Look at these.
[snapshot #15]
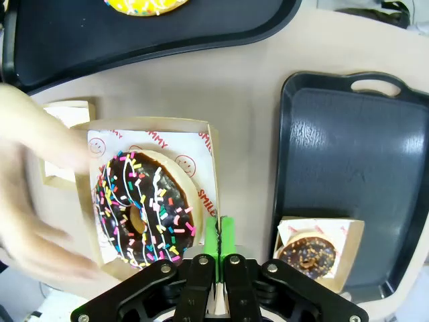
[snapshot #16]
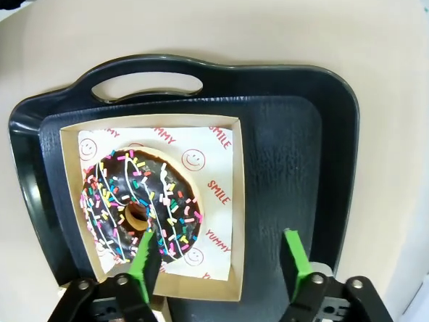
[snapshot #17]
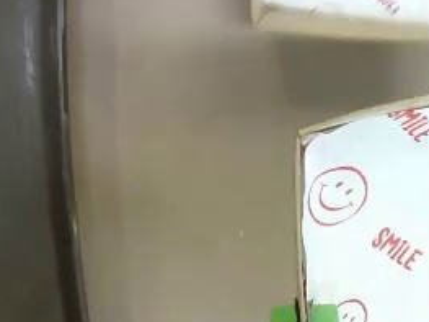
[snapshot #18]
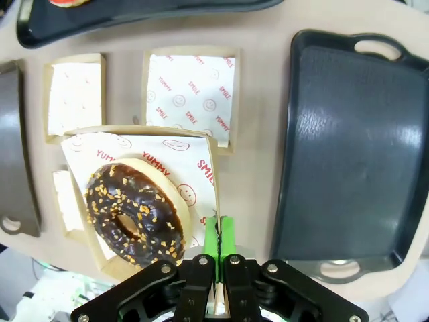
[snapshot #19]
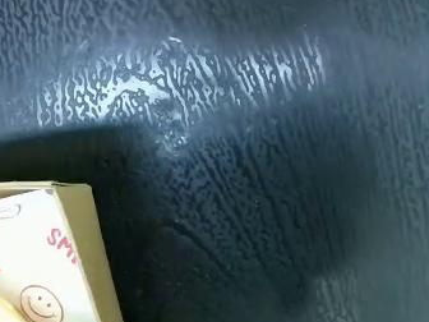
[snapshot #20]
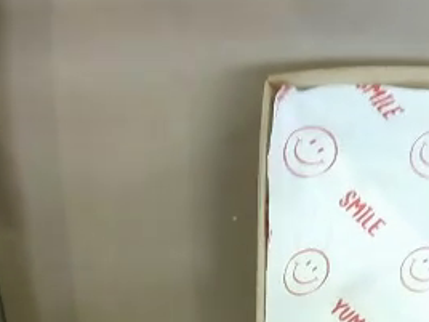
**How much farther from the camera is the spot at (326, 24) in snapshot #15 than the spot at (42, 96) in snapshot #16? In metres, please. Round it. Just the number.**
0.10

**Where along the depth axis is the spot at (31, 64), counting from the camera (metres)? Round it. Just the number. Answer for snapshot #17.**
0.27

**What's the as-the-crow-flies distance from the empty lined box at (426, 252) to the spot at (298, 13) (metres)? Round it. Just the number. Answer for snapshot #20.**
0.10

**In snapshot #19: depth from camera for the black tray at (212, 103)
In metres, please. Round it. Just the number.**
0.15

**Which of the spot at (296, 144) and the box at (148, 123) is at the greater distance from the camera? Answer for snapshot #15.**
spot at (296, 144)

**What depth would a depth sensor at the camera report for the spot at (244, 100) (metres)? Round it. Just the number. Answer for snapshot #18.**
0.33

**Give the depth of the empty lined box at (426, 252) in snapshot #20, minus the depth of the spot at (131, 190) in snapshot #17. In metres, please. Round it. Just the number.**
-0.08

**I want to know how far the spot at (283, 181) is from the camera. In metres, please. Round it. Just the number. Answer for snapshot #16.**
0.19

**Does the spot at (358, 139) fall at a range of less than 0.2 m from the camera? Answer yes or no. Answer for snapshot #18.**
no

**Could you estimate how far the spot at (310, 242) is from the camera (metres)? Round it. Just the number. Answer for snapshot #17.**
0.14

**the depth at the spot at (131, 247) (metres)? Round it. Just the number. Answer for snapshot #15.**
0.16

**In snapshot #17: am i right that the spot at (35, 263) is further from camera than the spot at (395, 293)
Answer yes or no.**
yes

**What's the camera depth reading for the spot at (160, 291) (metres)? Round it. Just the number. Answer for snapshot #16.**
0.22

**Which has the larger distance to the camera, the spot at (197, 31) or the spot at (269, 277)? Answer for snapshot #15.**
spot at (197, 31)

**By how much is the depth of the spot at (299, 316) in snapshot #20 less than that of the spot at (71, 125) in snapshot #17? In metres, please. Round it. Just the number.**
0.07

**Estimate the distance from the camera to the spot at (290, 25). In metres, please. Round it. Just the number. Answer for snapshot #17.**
0.25

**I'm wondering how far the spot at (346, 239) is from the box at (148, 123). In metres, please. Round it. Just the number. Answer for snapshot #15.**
0.34

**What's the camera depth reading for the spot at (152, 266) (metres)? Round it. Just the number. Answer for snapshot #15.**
0.10

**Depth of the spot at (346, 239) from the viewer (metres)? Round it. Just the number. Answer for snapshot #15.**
0.34

